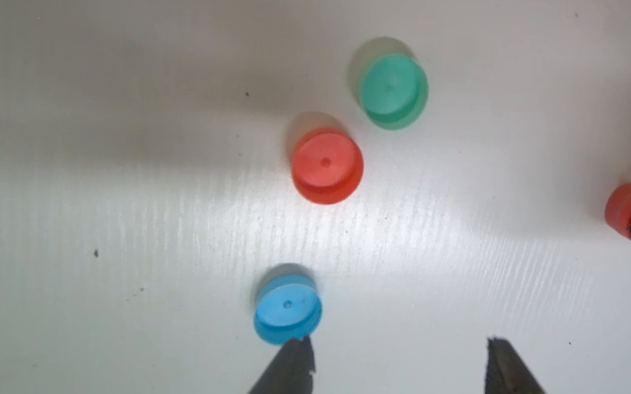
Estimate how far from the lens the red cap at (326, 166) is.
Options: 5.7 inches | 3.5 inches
5.7 inches
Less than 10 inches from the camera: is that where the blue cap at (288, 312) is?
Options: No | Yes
Yes
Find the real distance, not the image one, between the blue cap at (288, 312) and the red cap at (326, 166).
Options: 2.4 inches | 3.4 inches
2.4 inches
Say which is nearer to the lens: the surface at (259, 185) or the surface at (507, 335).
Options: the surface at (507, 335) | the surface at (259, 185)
the surface at (259, 185)
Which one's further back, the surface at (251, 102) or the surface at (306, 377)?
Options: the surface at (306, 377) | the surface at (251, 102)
the surface at (251, 102)
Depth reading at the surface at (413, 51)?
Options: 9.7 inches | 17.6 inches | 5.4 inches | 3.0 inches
5.4 inches
